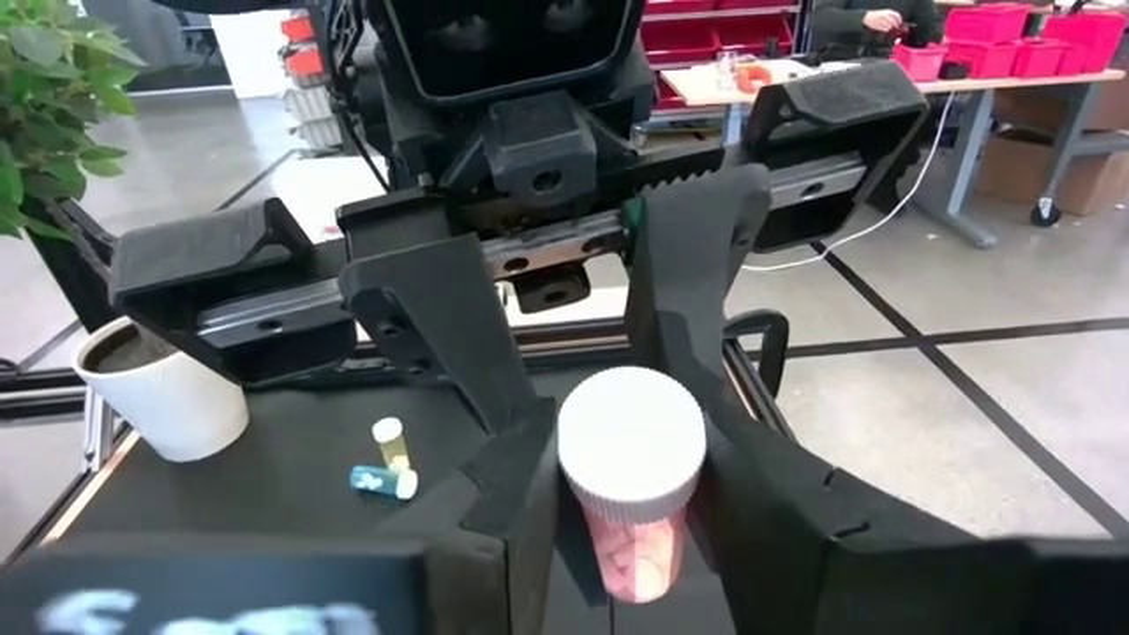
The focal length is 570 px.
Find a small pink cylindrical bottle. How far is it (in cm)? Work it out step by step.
Position in the image: (628, 422)
Edges: (570, 485), (695, 485)
Size in the image = 695 - 570 = 125 px
Real size: about 2.1 cm
Distance from the camera = focal length * real size / size in the image = 570 * 2.1 / 125 = 9.6 cm
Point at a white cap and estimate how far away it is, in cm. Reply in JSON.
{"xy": [385, 429], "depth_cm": 55.4}
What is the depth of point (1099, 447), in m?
1.64
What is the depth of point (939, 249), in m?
2.71
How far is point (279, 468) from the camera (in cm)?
59.7
